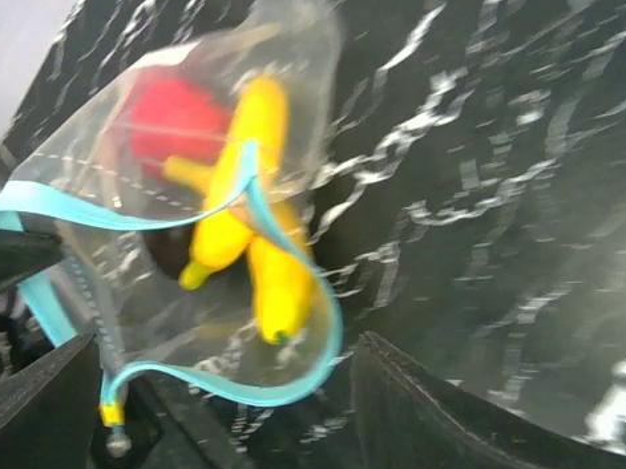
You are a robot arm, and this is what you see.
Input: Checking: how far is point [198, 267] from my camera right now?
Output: 36.0 centimetres.
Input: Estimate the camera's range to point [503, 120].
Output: 35.6 centimetres.
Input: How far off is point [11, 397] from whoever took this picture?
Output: 9.1 centimetres.
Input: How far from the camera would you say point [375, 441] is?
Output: 12.5 centimetres.
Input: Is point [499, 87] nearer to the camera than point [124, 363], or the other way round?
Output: Point [124, 363].
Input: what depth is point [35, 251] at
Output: 21.3 centimetres.
